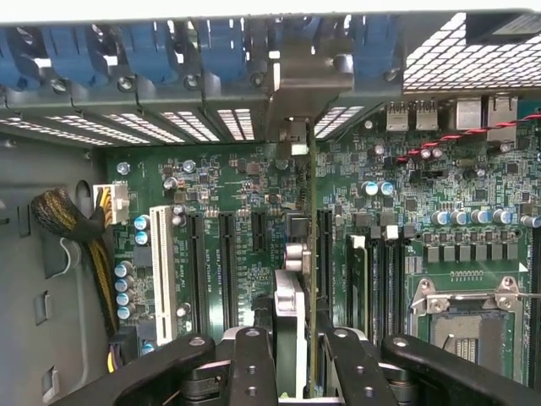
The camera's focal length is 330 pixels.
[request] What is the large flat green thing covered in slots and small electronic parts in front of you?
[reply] It is a computer motherboard.
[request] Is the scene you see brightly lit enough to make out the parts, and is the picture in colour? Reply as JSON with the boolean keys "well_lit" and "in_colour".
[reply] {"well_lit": true, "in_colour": true}
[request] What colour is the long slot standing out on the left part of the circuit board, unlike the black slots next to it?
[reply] Off-white or cream
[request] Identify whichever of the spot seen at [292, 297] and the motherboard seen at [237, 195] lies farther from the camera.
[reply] the motherboard
